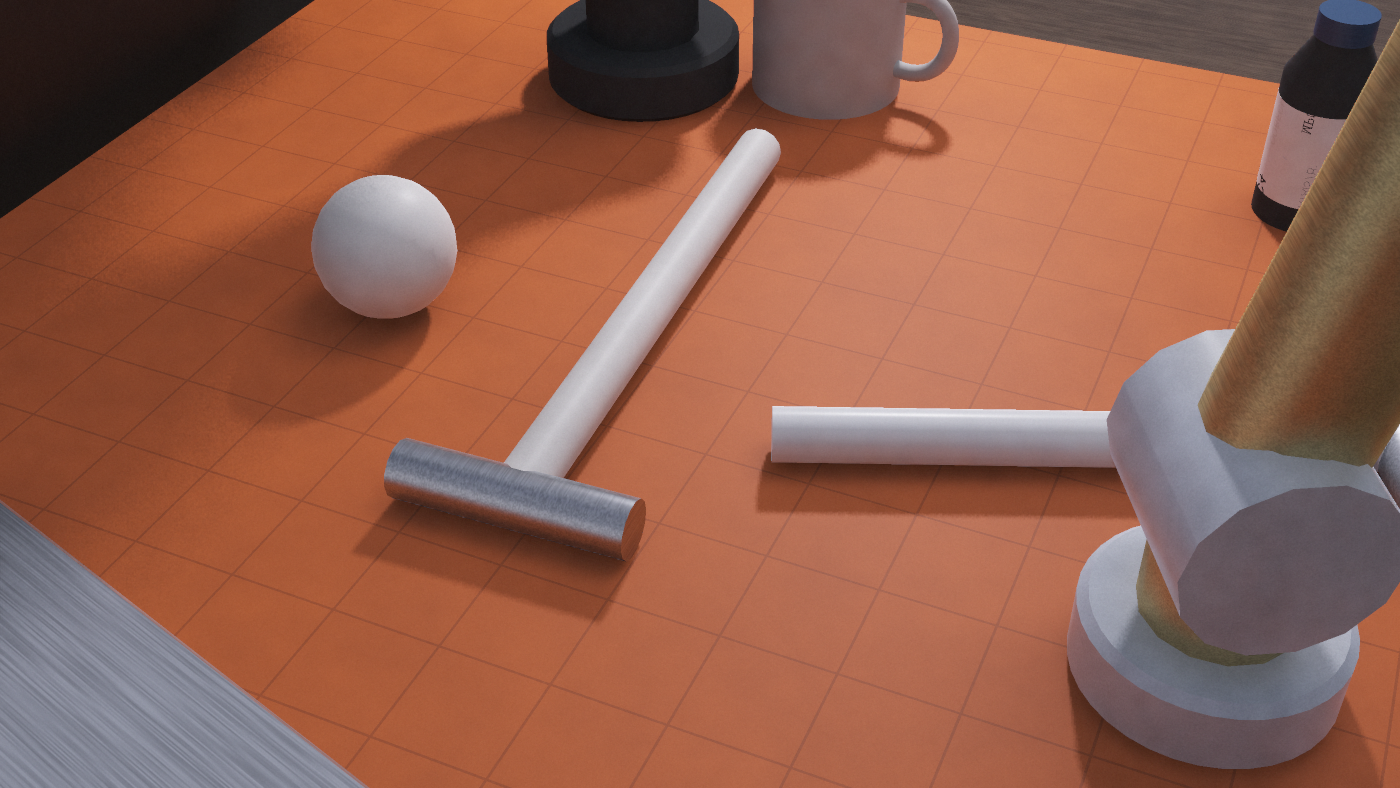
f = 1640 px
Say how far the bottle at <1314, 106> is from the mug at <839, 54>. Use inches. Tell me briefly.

About 10in, straight-line.

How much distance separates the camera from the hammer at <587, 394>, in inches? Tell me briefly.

Approximately 29in.

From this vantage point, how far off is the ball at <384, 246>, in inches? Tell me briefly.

Maybe 30in.

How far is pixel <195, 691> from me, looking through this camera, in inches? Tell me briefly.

Depth: 24in.

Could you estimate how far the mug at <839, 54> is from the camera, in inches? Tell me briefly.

Depth: 37in.

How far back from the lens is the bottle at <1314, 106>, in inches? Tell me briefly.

Close to 33in.

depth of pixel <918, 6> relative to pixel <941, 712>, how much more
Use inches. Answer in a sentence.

Pixel <918, 6> is farther by 81in.

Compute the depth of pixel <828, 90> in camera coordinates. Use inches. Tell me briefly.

38in from the camera.

